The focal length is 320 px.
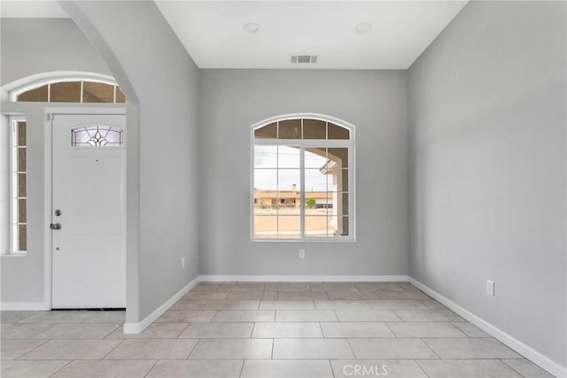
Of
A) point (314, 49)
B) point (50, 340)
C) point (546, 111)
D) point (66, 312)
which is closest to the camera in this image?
point (546, 111)

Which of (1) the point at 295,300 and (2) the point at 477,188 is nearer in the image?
(2) the point at 477,188

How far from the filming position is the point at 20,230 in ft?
11.8

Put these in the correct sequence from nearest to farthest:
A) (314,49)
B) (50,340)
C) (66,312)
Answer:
(50,340) → (66,312) → (314,49)

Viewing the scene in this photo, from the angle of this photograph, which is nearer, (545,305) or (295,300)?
(545,305)

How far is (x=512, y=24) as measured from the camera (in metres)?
2.55

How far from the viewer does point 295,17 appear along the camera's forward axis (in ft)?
11.2

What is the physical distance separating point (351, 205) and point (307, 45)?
2320 millimetres

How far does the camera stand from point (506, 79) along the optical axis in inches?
103

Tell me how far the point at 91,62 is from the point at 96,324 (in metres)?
2.76

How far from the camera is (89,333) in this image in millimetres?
2854

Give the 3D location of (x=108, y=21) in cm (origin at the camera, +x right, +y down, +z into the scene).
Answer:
(-133, -127, 242)

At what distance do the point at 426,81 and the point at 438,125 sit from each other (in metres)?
0.70

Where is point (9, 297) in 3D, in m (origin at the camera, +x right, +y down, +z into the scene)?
(-2.98, 1.18, 3.46)

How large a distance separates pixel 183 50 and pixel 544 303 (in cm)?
442

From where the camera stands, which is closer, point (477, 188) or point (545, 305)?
point (545, 305)

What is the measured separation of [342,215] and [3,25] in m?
4.77

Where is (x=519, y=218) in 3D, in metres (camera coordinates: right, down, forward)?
(1.82, 0.23, 2.46)

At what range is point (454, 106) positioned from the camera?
11.3 ft

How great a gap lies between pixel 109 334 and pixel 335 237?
3.09m

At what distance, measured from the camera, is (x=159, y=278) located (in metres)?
3.27

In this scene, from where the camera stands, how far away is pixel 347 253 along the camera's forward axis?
4.69 metres

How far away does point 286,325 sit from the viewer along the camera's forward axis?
9.95 feet
